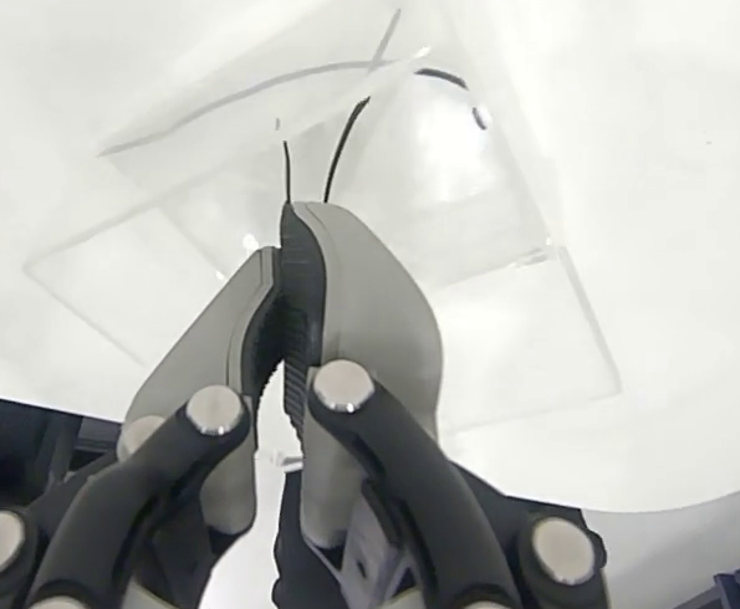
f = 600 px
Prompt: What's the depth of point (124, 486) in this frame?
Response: 7.3 cm

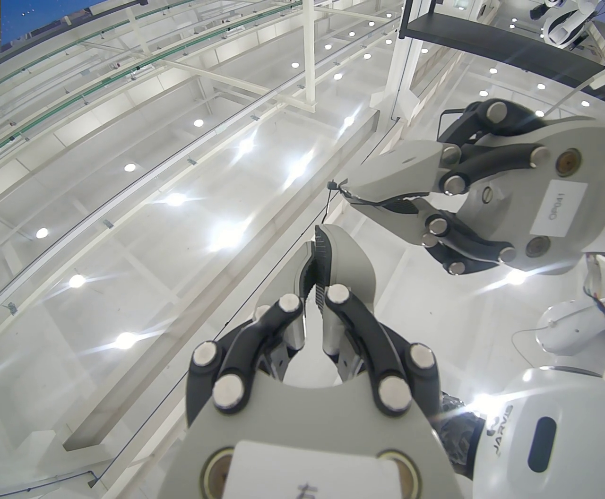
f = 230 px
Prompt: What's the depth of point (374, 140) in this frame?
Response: 456.9 cm

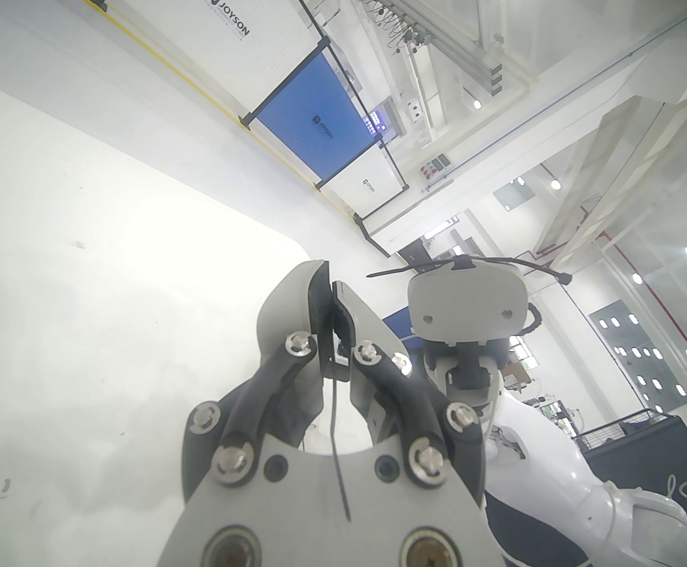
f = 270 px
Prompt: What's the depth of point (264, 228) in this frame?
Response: 58.1 cm

